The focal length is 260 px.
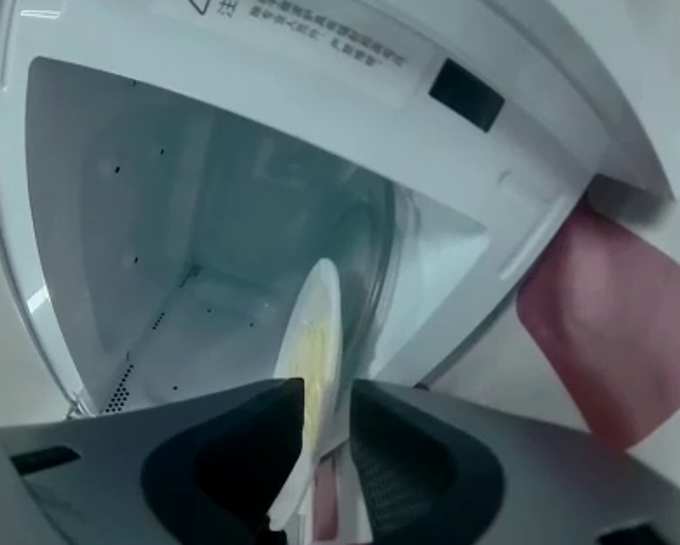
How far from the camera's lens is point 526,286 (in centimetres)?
10.7

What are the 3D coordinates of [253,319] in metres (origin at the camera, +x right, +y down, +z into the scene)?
(-0.126, 0.070, 0.370)

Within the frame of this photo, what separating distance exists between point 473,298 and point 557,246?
0.140 ft

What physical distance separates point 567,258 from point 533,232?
0.082 feet

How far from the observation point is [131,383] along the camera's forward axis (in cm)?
21.4

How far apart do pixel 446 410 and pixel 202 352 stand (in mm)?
307

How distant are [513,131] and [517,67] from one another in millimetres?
18

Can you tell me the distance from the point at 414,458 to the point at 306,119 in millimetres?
97

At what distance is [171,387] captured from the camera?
24.3 centimetres

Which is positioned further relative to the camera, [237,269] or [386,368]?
[237,269]

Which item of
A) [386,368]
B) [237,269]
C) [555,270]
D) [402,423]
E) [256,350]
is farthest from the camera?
[237,269]

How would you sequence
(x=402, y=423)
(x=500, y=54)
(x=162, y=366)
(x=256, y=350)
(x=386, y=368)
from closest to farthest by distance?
1. (x=500, y=54)
2. (x=402, y=423)
3. (x=386, y=368)
4. (x=162, y=366)
5. (x=256, y=350)

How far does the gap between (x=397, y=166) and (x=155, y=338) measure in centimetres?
33.0

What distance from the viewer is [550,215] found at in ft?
0.256

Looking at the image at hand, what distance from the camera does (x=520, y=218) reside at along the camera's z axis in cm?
7.9

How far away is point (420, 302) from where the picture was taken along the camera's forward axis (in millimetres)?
120

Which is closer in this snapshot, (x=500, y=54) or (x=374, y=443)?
(x=500, y=54)

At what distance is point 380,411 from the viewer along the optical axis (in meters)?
0.083

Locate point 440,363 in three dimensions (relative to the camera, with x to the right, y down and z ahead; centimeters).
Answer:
(5.7, 5.2, 14.2)

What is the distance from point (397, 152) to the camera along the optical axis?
6.5cm

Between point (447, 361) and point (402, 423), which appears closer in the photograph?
point (402, 423)

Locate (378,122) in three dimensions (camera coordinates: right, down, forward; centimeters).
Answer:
(1.0, -3.8, 6.0)

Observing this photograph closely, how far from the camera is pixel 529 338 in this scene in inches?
4.04
